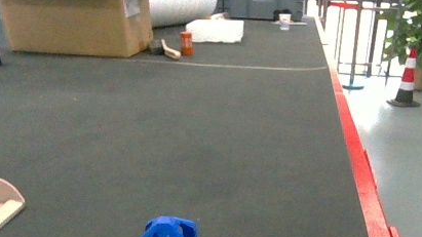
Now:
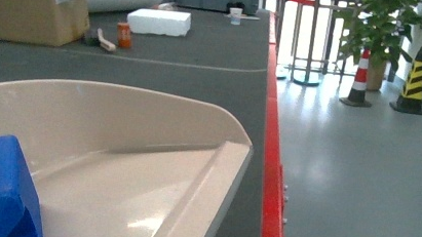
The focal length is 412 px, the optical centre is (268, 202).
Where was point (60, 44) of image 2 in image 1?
[129, 55]
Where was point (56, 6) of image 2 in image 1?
[126, 20]
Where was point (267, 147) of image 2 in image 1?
[346, 135]
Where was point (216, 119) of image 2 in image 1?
moved
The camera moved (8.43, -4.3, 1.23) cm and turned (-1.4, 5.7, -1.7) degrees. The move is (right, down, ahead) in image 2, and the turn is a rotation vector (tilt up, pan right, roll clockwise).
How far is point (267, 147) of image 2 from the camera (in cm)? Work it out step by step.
Same point in image 1: (346, 135)
Lens distortion: small
With the camera's turn undone = (346, 135) rotated by (1.4, -5.7, 1.7) degrees = (307, 127)
Parallax in x = 307 - 267 = 40 px
Pixels from centre = 307 - 268 = 39 px
Depth = (focal length × move right - pixels from centre × move ahead) / parallax = (412 × 8.43 - 39 × 1.23) / 40 = (3473.16 - 47.97) / 40 = 3425.19 / 40 = 85.6 cm
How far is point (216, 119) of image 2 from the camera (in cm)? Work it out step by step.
Same point in image 1: it moved, so can't triangulate
Depth by eye ≈ 32.9 cm
